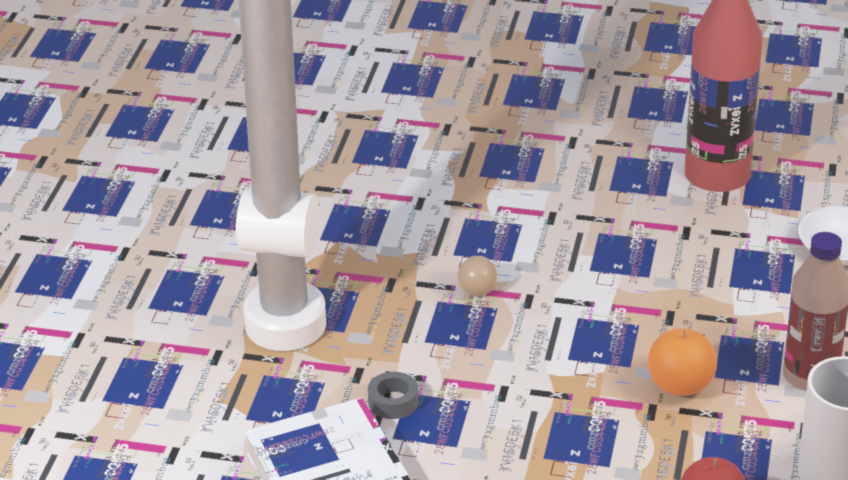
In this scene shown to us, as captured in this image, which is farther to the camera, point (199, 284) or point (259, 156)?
point (199, 284)

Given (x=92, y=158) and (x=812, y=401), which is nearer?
(x=812, y=401)

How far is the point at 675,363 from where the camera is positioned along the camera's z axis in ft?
7.012

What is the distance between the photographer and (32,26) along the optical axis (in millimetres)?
2770

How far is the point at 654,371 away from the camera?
7.069ft

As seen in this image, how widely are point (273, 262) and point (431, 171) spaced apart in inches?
14.16

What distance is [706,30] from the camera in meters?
2.348

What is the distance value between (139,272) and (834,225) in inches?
30.23

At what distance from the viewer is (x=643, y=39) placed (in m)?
2.716

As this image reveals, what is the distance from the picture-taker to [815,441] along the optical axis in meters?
2.028

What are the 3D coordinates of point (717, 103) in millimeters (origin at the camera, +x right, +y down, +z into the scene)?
(325, -151, 2382)

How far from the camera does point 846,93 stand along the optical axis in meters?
2.609

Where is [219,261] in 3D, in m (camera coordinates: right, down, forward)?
(-0.225, 0.024, 2.369)

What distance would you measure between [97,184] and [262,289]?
356 millimetres

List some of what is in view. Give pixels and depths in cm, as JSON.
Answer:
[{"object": "ball", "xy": [477, 275], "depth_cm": 228.4}]

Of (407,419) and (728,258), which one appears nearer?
(407,419)

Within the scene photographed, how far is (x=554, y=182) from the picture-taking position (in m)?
2.475

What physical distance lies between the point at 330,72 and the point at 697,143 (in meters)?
0.498
